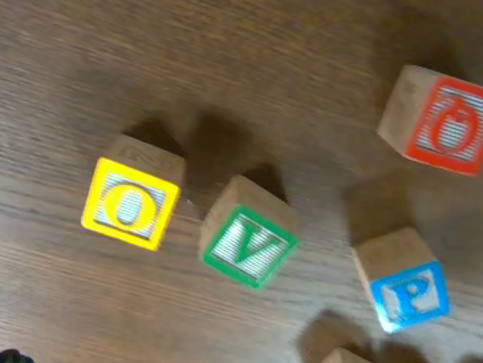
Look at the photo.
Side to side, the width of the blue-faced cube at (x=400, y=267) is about 3.2 cm.
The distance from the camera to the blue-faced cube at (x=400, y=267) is 18.1 cm.
